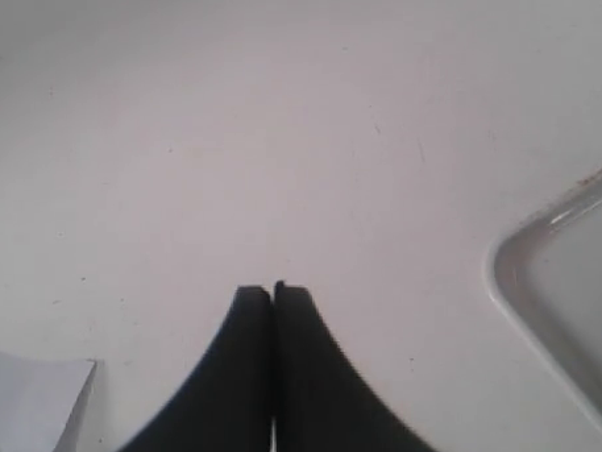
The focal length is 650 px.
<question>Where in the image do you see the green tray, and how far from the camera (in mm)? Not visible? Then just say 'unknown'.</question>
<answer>unknown</answer>
